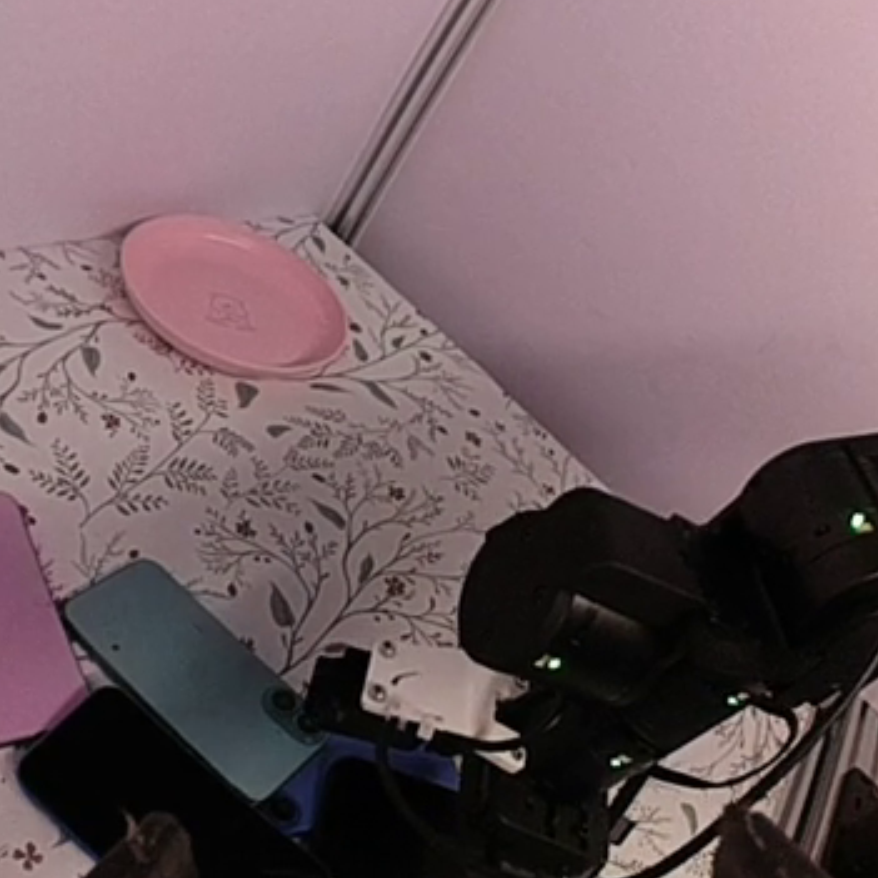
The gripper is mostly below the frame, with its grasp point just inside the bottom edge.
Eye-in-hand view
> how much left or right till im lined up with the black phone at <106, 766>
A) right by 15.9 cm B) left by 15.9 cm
B)
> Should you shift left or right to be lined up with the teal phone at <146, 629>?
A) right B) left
B)
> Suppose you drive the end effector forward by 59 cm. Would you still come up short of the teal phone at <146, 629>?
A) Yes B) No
B)
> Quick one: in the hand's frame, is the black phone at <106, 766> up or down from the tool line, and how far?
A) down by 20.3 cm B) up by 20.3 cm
A)
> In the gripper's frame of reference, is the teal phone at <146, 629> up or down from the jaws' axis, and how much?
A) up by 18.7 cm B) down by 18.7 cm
B)
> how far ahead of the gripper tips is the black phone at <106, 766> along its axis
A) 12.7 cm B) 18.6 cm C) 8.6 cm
B)
